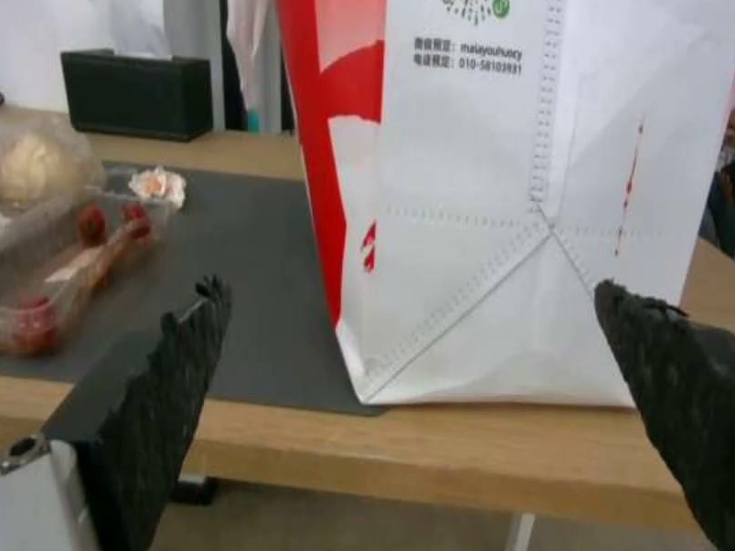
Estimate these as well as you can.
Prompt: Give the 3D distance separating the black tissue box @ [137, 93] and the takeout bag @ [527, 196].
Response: It's about 73.2 cm.

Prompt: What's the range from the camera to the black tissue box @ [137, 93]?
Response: It's roughly 76.7 cm from the lens.

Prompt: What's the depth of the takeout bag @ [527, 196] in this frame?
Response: Maybe 24.5 cm.

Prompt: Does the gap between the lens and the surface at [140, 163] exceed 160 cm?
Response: no

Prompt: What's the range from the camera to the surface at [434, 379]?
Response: Looks like 27.4 cm.

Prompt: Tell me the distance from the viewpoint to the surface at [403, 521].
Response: I'd say 123.9 cm.

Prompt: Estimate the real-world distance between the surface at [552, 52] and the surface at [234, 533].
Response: About 118.7 cm.

